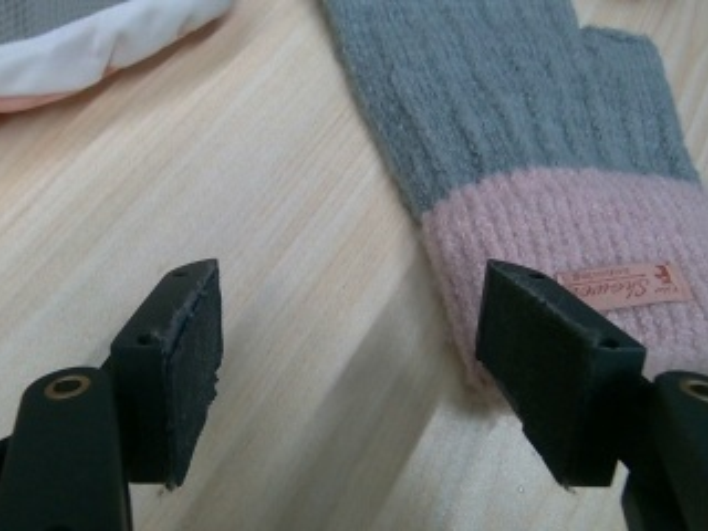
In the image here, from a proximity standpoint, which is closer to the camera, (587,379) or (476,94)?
(587,379)

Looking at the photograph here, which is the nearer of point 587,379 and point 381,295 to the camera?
point 587,379

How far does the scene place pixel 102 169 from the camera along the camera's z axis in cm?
12.2

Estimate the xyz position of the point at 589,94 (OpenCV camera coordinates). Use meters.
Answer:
(0.074, -0.054, 0.159)

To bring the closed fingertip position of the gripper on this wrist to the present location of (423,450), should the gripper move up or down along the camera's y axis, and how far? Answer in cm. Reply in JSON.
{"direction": "down", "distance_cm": 3.6}

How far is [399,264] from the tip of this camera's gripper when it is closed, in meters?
0.021

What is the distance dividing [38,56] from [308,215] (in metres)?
0.076

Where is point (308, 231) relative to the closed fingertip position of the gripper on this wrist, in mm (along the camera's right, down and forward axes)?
(-12, -16, 14)

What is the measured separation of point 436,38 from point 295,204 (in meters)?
0.075

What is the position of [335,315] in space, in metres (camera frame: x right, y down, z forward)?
(-0.005, 0.012, 0.119)

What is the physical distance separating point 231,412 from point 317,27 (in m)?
0.123

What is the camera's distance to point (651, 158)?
0.511 feet

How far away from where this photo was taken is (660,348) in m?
0.112

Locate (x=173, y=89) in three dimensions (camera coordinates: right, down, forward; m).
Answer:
(-0.053, -0.052, 0.136)

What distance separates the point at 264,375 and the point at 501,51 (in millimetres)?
126

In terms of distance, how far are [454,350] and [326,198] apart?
52 millimetres

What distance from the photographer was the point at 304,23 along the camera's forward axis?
6.14 inches

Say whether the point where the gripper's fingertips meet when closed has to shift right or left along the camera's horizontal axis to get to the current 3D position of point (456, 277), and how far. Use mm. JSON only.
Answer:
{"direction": "right", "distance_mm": 27}

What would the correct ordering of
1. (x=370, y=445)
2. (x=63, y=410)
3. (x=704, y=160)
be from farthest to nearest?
(x=704, y=160)
(x=370, y=445)
(x=63, y=410)

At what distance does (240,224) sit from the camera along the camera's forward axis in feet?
0.406

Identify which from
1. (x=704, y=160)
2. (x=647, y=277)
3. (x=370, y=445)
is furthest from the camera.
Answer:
(x=704, y=160)

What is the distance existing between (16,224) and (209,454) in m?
0.074

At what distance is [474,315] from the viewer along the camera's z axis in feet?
0.406

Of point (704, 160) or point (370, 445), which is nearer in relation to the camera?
point (370, 445)

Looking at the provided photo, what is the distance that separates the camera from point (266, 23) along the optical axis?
0.153 m

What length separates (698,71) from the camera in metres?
0.183

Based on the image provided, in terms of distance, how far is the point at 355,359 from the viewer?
11.6 cm
